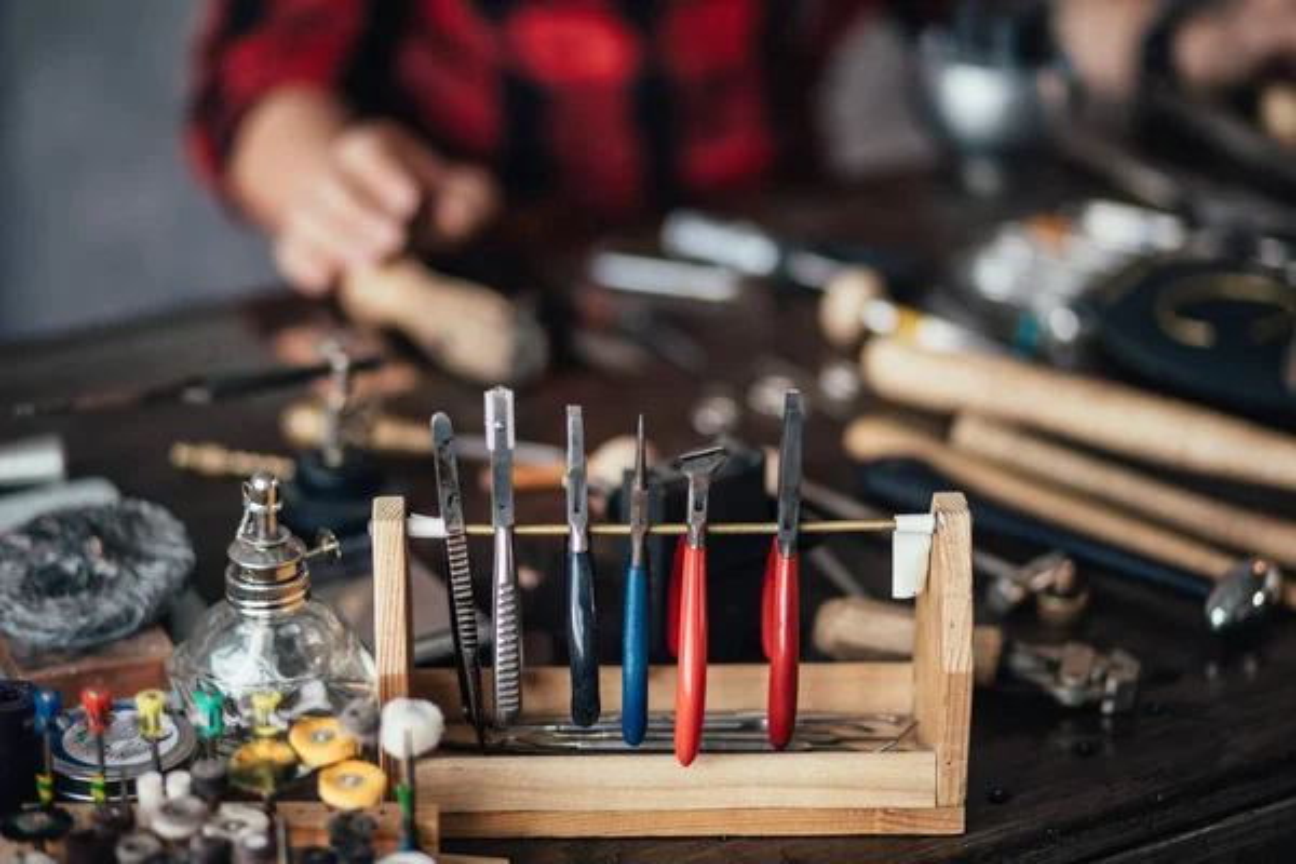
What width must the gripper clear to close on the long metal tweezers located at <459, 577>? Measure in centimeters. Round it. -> Close to 1 centimeter.
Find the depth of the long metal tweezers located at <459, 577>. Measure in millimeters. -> I'd estimate 1058 millimeters.
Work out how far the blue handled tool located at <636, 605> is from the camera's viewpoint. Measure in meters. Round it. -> Roughly 1.04 meters from the viewpoint.
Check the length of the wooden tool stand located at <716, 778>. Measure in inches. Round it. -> Maybe 10 inches.
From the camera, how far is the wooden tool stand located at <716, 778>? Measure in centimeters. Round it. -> The wooden tool stand located at <716, 778> sits about 106 centimeters away.
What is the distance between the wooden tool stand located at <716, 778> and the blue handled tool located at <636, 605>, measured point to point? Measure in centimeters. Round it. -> About 8 centimeters.
